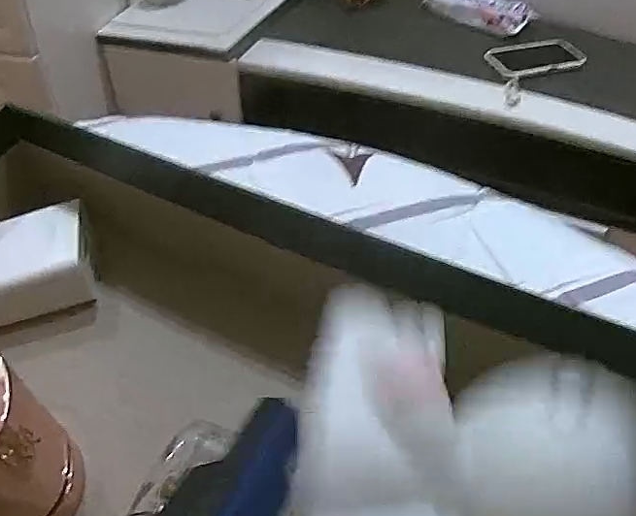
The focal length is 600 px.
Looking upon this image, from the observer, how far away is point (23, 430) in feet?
0.481

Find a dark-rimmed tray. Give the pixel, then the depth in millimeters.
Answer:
(342, 232), 173 millimeters

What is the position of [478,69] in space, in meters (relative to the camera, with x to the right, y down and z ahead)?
(0.245, -0.303, 0.898)

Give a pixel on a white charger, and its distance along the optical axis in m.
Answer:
(31, 261), 0.214 m

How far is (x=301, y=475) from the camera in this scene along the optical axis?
0.350 ft

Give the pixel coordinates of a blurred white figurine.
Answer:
(487,455)

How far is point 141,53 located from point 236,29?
0.604 feet

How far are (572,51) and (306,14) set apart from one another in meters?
0.485

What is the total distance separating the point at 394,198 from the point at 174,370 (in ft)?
0.383

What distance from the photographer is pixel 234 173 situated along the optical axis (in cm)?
27.0

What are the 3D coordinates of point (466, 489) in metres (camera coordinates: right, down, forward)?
(0.026, 0.043, 0.102)

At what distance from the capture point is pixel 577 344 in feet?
0.496

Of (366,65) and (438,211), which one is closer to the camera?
(438,211)

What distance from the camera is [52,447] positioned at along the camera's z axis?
16.3 centimetres

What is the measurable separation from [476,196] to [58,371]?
0.188 m

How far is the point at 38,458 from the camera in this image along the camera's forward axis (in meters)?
0.153

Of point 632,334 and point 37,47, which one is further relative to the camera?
point 37,47

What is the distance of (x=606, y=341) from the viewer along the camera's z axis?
0.479 ft

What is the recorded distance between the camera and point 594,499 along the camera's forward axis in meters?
0.094

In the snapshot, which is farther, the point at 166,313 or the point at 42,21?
the point at 42,21
